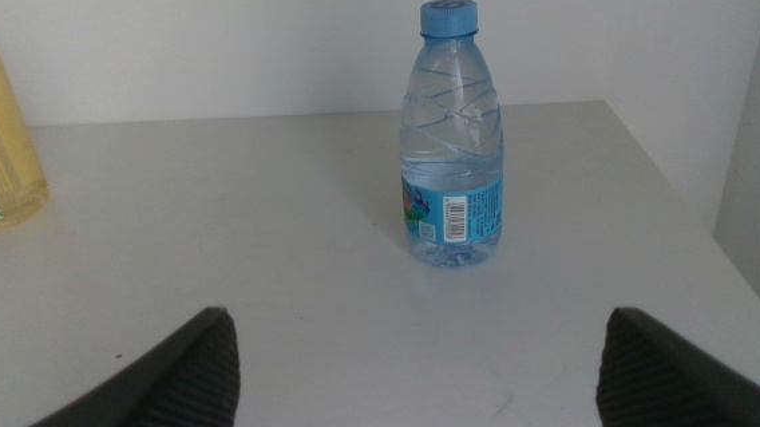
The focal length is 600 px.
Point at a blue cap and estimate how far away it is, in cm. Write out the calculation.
Position in the image: (447, 14)
Endpoints: (420, 18), (477, 18)
Apparent size = 477 - 420 = 57 px
Real size ≈ 3.0 cm
Depth = focal length × real size / apparent size = 600 × 3.0 / 57 = 31.6 cm
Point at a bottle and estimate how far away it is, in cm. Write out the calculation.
Position in the image: (450, 117)
Endpoints: (400, 133), (502, 133)
Apparent size = 502 - 400 = 102 px
Real size ≈ 6.2 cm
Depth = focal length × real size / apparent size = 600 × 6.2 / 102 = 36.5 cm
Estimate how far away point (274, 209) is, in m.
0.485
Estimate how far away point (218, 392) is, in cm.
10.6
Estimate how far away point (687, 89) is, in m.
0.619
